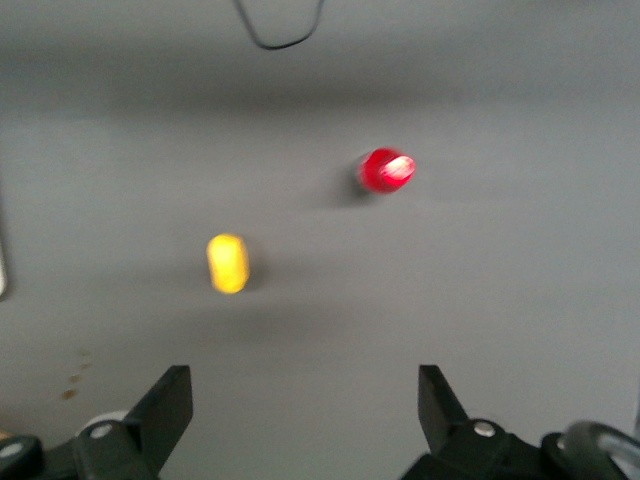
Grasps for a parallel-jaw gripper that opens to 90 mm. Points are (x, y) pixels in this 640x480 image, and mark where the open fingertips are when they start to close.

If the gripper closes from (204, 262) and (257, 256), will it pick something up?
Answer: Yes

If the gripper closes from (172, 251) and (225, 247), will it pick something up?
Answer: No

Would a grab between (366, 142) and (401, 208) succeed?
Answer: Yes

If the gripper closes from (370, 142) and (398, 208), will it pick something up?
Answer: Yes

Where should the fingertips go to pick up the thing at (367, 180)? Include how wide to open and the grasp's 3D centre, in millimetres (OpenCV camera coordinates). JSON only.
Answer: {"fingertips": [[364, 203], [413, 137]], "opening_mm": 81, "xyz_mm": [64, -69, 384]}

